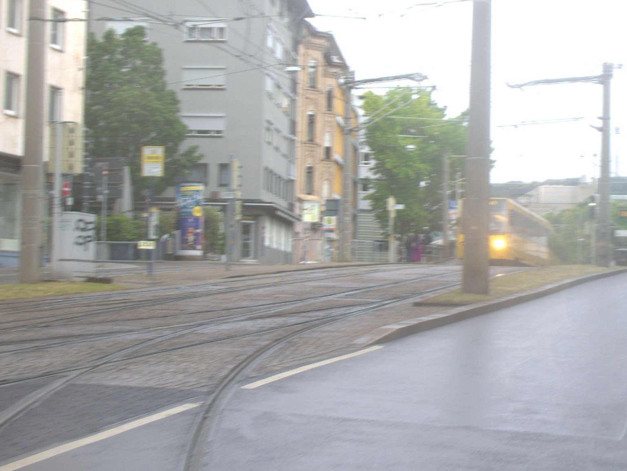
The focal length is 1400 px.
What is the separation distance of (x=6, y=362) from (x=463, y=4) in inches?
615

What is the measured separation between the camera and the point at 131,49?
73.4m

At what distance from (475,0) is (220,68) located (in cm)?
5231

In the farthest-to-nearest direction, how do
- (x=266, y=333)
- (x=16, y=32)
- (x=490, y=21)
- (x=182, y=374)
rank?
(x=16, y=32) → (x=490, y=21) → (x=266, y=333) → (x=182, y=374)

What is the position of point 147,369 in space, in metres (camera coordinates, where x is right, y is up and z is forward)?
(-1.60, -1.28, 13.46)

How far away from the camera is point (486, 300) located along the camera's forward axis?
80.7 ft

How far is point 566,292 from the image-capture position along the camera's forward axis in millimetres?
31010

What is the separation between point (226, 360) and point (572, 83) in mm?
40997

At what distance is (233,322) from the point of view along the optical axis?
66.6ft

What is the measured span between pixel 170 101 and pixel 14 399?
2420 inches

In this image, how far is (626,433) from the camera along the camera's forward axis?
10.7m

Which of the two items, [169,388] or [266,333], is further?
[266,333]

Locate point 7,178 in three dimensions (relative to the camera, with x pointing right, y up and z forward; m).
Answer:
(-10.39, 1.92, 47.40)

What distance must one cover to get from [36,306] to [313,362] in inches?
384

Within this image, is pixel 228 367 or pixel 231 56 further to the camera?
pixel 231 56

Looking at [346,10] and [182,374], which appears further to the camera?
[346,10]

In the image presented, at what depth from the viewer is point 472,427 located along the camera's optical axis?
10573 millimetres

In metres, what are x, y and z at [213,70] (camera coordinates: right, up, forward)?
(-5.63, 9.21, 78.63)

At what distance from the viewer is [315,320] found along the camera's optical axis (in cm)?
2082

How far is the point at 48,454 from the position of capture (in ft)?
28.7

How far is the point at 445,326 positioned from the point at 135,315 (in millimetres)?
5056

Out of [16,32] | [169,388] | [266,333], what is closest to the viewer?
[169,388]

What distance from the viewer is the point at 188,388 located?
478 inches
